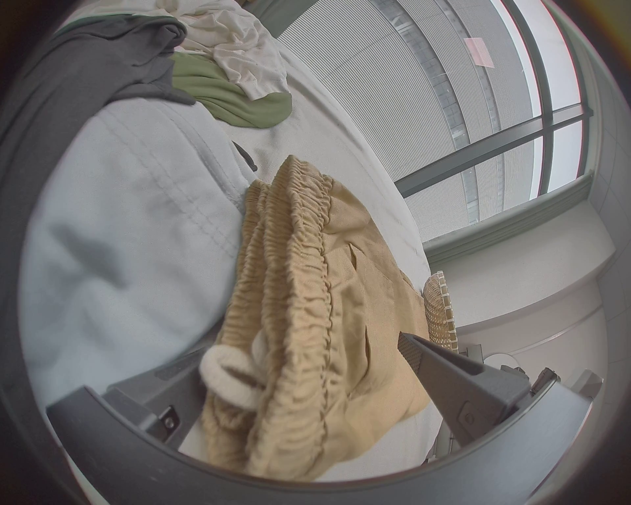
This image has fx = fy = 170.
the depth at point x=183, y=221, in m? Number only. -> 0.061
How far off is point x=183, y=221 from point x=354, y=167, in m? Number only. -> 0.354
What's the depth to point x=354, y=167, in m? Number only. -> 0.339
Please compute the straight-line distance between point x=175, y=286 and point x=242, y=301. Use m. Number only. -> 0.030
